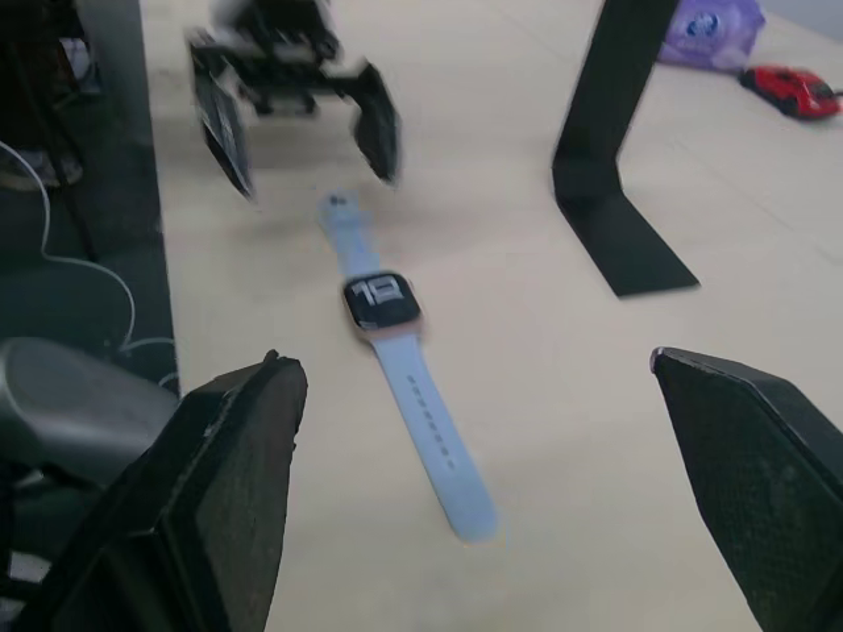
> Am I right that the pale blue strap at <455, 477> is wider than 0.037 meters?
No
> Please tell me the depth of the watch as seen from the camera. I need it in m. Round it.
Approx. 0.25 meters
